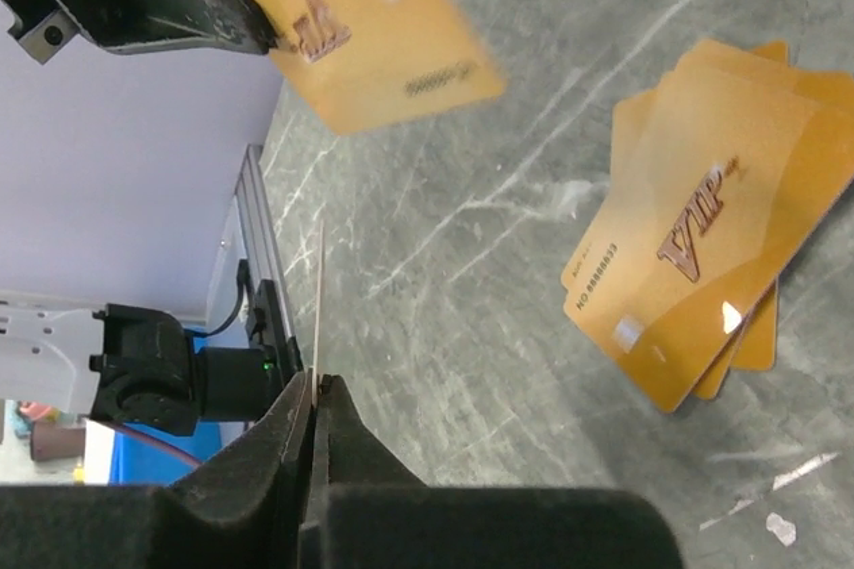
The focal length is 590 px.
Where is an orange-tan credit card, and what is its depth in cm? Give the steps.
Position in the image: (750, 154)
Edges: (595, 342), (788, 90)
Apparent size = √((788 - 595)² + (342 - 90)²) = 317 px
Real size ≈ 8.6 cm
Distance = focal length × real size / apparent size = 590 × 8.6 / 317 = 16.0 cm
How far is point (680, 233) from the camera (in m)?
0.167
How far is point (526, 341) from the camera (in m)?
0.230
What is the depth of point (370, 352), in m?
0.356
